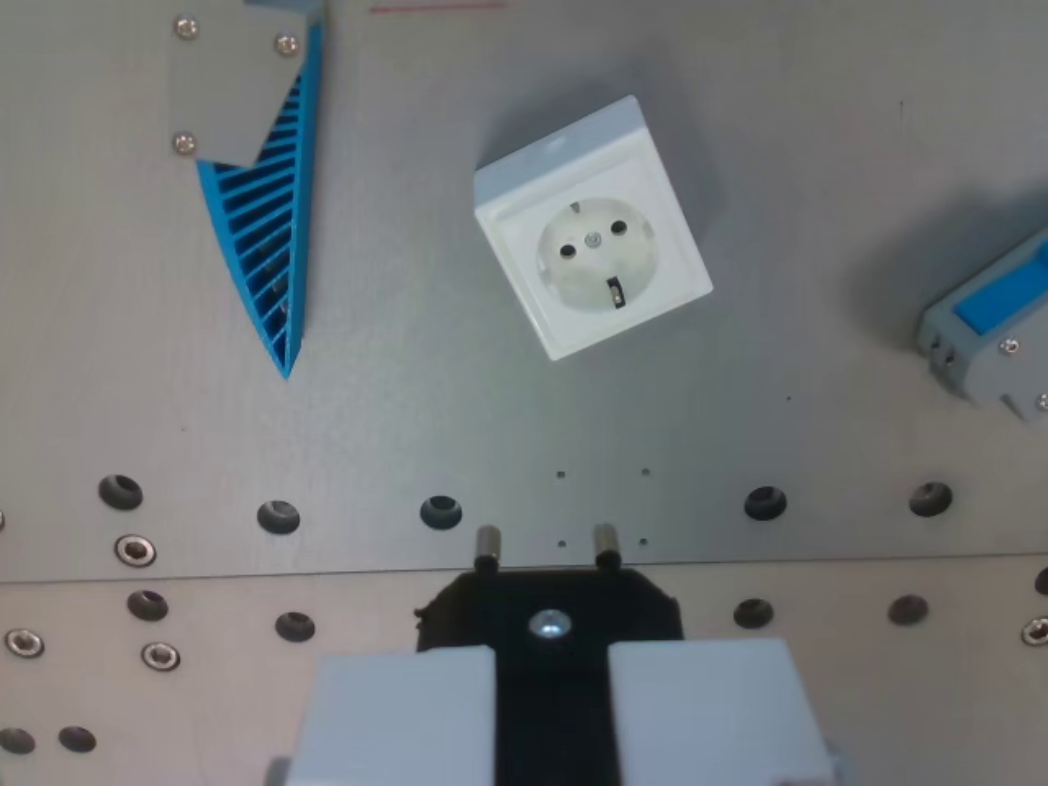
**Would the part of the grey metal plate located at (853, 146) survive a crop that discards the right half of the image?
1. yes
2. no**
2

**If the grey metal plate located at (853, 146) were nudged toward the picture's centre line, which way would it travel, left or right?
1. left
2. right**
1

